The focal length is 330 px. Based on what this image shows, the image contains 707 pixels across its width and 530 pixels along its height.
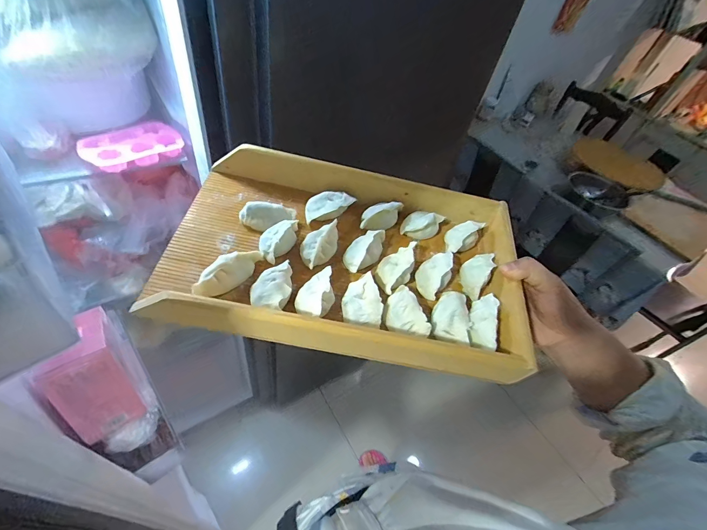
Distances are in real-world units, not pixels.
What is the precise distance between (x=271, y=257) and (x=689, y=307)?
1952mm

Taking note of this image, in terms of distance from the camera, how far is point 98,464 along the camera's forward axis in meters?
0.33

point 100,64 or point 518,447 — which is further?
point 518,447

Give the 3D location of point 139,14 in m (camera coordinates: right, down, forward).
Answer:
(-0.365, -0.426, 0.565)

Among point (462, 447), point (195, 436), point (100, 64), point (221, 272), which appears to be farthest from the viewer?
point (462, 447)

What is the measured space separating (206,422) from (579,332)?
4.365 ft

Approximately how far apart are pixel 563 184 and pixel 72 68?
1.55 m

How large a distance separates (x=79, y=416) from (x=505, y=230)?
0.57 meters

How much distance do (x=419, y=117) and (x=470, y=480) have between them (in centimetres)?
168.8

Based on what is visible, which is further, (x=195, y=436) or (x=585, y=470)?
(x=585, y=470)

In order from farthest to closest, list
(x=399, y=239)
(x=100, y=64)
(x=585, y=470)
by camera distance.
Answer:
(x=585, y=470)
(x=100, y=64)
(x=399, y=239)

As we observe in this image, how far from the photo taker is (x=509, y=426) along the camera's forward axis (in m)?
1.57

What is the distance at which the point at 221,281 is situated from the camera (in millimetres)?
302

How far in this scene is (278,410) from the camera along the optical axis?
1377mm

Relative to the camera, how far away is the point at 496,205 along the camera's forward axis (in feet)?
1.26

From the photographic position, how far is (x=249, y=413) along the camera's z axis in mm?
1337

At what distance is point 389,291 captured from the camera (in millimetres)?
324

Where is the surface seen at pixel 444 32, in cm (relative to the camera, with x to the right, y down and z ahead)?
(16.6, -42.5, 60.7)

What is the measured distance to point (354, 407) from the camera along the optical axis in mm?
1460

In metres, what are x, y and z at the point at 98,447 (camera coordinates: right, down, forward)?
(-0.341, 0.243, 0.443)

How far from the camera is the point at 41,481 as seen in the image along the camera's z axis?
0.27 metres

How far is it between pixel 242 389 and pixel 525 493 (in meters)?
1.39

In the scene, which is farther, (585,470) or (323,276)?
(585,470)
